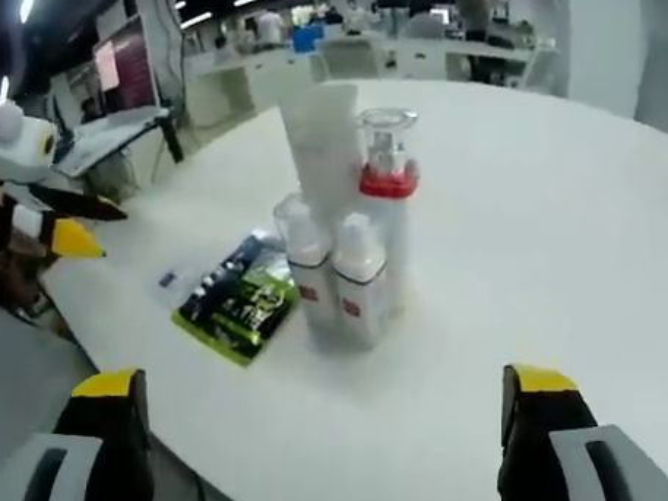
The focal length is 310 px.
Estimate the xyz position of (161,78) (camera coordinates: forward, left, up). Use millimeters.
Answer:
(545, 391, 389)

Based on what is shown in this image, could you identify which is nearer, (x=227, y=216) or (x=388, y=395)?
(x=388, y=395)

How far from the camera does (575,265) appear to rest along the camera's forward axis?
0.867ft

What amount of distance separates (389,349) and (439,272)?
0.099 meters

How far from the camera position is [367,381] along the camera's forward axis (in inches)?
8.71

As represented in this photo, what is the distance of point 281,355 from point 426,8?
16.740 feet

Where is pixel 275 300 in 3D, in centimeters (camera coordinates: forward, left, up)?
(29.2, 5.6, -4.8)

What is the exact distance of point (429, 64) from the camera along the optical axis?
1.929 meters

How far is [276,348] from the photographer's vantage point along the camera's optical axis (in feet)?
0.836

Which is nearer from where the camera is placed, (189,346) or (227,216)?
(189,346)

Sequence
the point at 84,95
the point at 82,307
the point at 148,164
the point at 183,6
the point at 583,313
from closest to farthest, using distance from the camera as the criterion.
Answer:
the point at 583,313
the point at 82,307
the point at 148,164
the point at 84,95
the point at 183,6

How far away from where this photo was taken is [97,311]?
1.016ft

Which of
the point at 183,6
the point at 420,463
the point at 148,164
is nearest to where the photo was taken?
the point at 420,463

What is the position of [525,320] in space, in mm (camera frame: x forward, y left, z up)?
(233, -170, -64)

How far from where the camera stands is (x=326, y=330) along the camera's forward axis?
0.849 feet

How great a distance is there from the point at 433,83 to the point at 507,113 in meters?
0.371

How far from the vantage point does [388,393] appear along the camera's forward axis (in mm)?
211

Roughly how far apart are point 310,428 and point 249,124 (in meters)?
0.790

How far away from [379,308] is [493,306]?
117mm

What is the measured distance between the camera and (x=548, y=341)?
21.2cm

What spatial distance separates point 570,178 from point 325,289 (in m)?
0.447

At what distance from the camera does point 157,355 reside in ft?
0.843

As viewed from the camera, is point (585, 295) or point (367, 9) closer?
point (585, 295)
